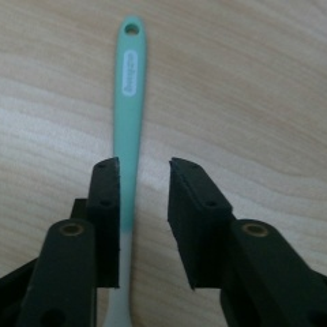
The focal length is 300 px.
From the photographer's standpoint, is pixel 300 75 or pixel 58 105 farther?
pixel 300 75

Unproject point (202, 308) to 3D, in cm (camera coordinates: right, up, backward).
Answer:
(1.7, -6.5, -13.6)

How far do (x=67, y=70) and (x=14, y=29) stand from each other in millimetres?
37

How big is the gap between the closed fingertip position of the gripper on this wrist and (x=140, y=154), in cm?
3.3

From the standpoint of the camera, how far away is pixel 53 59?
14.4cm

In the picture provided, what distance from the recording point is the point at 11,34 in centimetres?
14.3

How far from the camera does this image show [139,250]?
136 mm

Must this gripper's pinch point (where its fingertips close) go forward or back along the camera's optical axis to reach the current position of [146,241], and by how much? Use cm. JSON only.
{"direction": "forward", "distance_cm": 2.5}

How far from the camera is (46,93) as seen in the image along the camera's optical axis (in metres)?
0.140

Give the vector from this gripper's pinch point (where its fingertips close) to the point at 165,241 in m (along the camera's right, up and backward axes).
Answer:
(0.009, -0.028, -0.026)

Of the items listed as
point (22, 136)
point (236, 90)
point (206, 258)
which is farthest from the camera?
point (236, 90)

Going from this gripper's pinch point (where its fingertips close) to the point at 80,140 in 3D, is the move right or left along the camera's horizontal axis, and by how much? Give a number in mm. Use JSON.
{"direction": "left", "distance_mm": 32}

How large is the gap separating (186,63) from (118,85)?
38 millimetres

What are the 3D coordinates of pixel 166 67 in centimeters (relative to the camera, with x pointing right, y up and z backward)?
(0.1, 4.9, -15.2)

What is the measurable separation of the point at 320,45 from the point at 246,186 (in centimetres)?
8.6

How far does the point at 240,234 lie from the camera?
71 millimetres

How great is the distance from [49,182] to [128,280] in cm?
5.8

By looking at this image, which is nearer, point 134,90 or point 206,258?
point 206,258

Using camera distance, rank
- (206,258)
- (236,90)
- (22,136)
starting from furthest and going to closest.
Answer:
(236,90) > (22,136) > (206,258)

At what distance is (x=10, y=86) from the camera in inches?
5.45

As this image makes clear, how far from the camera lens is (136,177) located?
0.458 ft

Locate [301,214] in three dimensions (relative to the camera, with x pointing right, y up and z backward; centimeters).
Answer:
(6.4, -2.4, -15.0)

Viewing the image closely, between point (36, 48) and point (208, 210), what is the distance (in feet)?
0.407

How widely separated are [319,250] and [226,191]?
50 mm

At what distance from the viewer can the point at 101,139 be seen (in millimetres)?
141

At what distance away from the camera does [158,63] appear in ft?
0.498

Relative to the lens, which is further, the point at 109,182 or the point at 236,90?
the point at 236,90
